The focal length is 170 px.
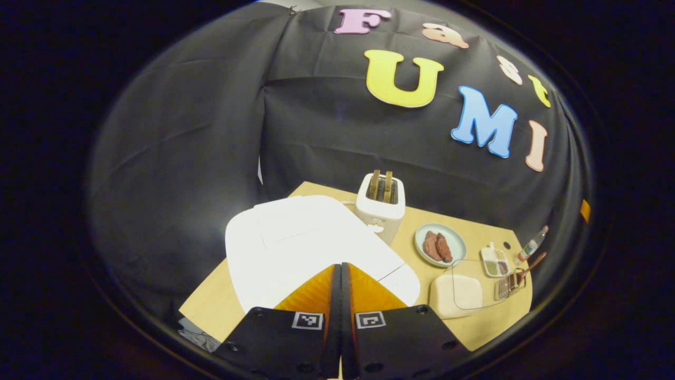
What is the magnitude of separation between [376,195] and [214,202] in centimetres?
76.9

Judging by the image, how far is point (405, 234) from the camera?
0.571 m

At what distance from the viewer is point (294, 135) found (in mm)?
801

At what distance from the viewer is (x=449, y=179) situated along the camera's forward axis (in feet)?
2.265

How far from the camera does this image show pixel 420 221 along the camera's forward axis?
64.1 cm

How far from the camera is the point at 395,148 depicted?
72.0cm

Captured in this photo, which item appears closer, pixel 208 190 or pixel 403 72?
pixel 403 72

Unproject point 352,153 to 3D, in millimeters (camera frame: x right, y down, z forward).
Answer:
(68, -209, 789)

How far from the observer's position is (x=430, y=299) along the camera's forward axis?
306 millimetres

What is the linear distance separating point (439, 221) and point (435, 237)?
5.79 inches

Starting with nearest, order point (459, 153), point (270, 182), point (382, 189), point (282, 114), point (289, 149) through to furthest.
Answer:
point (382, 189), point (459, 153), point (282, 114), point (289, 149), point (270, 182)

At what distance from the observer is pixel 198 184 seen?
1.885ft

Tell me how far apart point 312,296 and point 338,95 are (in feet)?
2.652

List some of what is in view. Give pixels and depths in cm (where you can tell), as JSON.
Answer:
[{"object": "wooden table", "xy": [211, 309]}, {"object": "metal chopstick holder", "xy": [507, 286]}, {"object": "toaster", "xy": [381, 205], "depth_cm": 43.8}, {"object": "white rice cooker", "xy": [295, 245]}, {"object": "small bottle", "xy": [531, 245]}, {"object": "rice box", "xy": [464, 291]}]

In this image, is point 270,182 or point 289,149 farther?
point 270,182

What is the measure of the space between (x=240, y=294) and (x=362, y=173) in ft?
2.559

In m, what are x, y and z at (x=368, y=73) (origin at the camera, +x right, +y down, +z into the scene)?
(0.134, -0.605, 0.567)

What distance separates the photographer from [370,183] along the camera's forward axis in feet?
1.659
